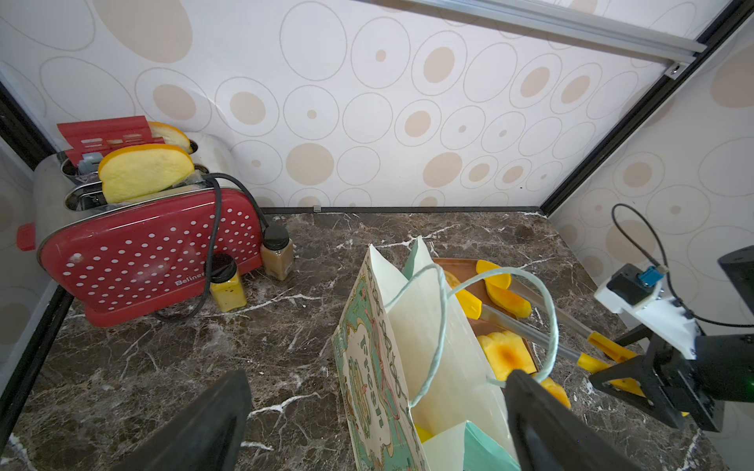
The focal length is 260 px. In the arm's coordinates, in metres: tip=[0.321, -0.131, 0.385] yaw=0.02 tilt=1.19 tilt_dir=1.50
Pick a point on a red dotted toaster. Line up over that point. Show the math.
Red dotted toaster: at (124, 254)
Where the gripper would land: (317, 453)
Gap right in the picture ≈ -0.275 m
Gap up in the picture ≈ 0.180 m
Picture right, in the arm's axes = (cos(yaw), sin(yaw)) = (cos(0.02), sin(0.02)) = (1.000, 0.020)
Picture up, in the arm's axes = (-sin(yaw), cos(yaw)) = (-0.020, 1.000)
Move = gap right · picture right + gap up · picture up = -0.275 · (1.000, 0.020) + 0.180 · (-0.020, 1.000) = (-0.279, 0.174) m
New position = tip + move = (0.321, -0.131) + (-0.279, 0.174) = (0.042, 0.043) m
Length of the move = √((-0.279)² + 0.174²) = 0.329 m
Lined up before the move (within 0.02 m)? 0.329 ≥ 0.02, so no
